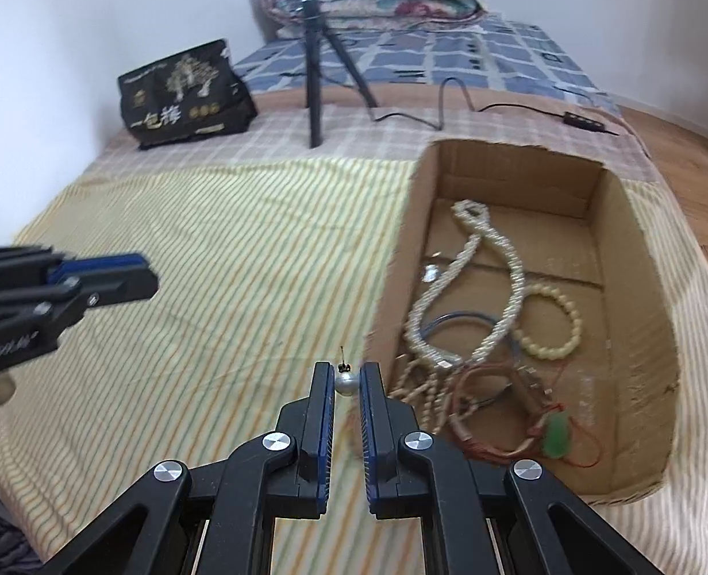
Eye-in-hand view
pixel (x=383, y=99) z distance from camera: 48.9 centimetres
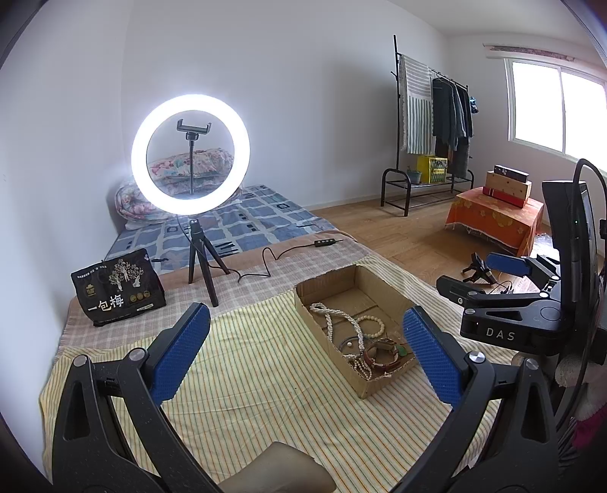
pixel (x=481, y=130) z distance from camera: 220.6 centimetres
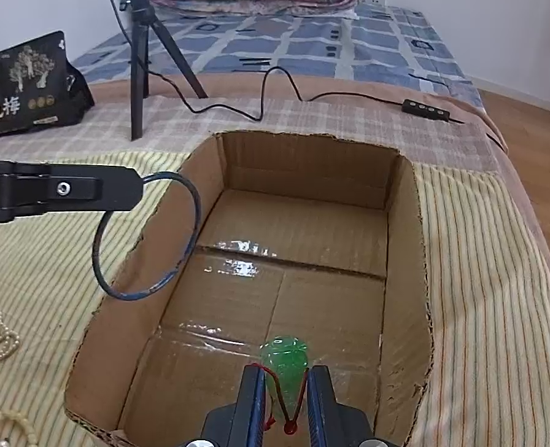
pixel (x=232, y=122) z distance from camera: 47.1 centimetres
